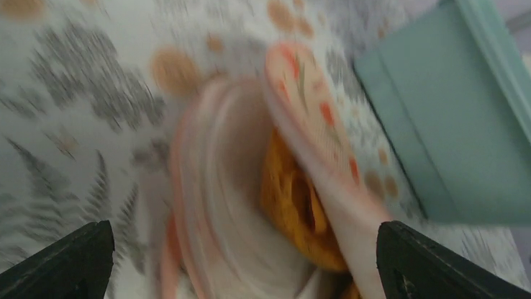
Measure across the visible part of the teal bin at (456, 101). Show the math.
True span ~ 24.4 cm
Edges: (417, 19), (516, 223)
Span in the image = sqrt((516 - 417)**2 + (223 - 19)**2) = 227 px
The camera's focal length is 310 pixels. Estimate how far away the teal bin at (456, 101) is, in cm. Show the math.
Depth = focal length * true span / span in the image = 310 * 24.4 / 227 = 33.3 cm
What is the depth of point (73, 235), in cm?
8.0
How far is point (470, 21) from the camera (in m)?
0.299
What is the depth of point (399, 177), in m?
0.399
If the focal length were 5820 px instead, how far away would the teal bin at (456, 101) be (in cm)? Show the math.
Depth = focal length * true span / span in the image = 5820 * 24.4 / 227 = 625.6 cm
